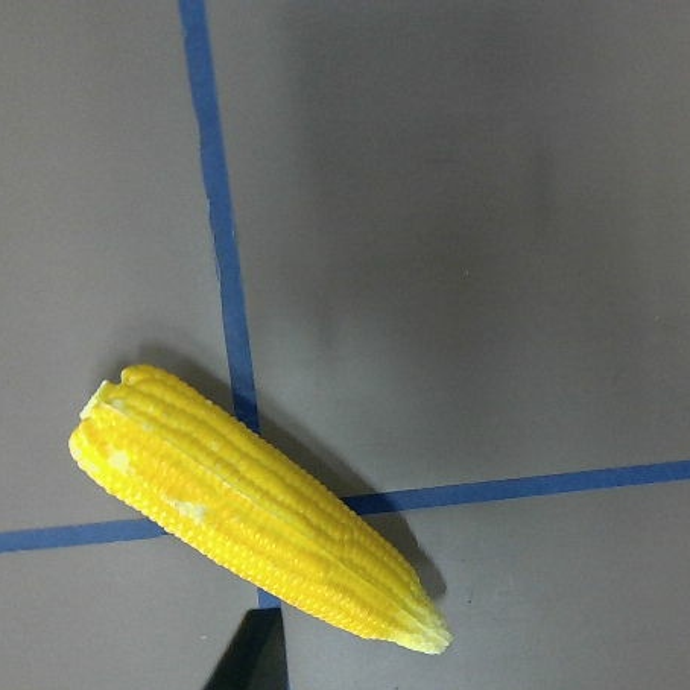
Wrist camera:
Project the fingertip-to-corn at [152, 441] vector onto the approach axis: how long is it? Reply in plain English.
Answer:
Looks like 10.8 cm.
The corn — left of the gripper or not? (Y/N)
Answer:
Y
